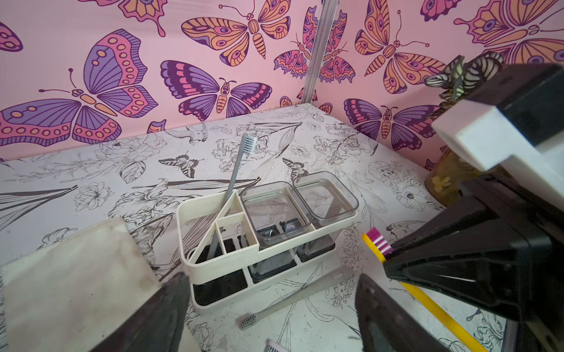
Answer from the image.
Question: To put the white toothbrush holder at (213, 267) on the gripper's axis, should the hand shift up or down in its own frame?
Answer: Down.

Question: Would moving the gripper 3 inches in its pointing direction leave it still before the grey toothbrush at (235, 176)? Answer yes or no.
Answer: Yes.

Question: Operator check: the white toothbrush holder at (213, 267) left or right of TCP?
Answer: Left.

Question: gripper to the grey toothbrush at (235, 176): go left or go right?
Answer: Left.

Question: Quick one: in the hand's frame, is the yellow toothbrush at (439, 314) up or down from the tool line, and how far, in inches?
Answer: Down by 2.6 inches.

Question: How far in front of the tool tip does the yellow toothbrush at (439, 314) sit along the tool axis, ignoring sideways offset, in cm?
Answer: 2.4 centimeters.

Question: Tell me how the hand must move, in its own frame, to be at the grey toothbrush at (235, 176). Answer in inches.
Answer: Left by 1.7 inches; down by 0.8 inches; forward by 5.7 inches.

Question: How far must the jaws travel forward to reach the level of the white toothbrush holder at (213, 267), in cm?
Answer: 6.5 centimeters.

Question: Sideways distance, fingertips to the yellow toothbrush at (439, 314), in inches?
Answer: Right by 4.9 inches.

